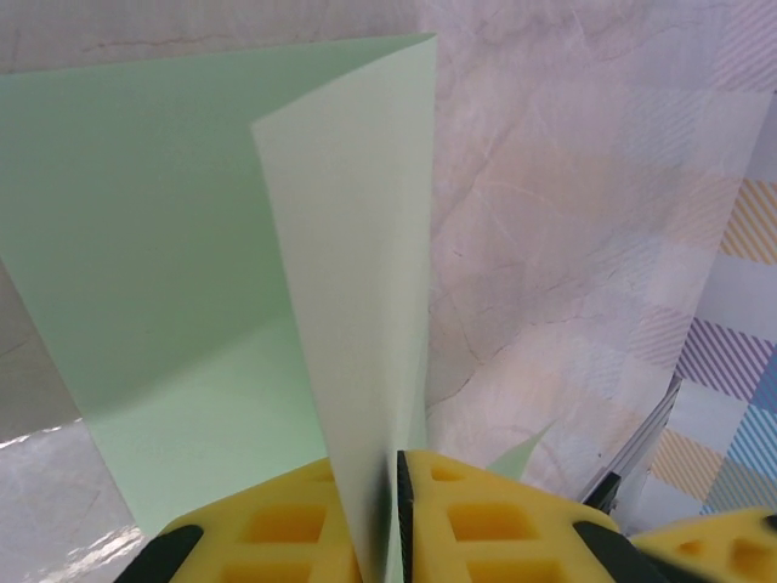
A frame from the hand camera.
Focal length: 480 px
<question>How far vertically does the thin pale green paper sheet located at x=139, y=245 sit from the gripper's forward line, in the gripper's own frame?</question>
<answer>0.042 metres up</answer>
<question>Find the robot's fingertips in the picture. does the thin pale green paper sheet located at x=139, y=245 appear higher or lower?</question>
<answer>higher</answer>
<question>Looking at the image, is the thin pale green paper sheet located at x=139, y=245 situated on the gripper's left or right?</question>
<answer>left</answer>
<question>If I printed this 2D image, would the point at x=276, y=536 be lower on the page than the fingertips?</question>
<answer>yes</answer>
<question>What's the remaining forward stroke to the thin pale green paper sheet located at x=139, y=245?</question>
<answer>0.013 metres</answer>
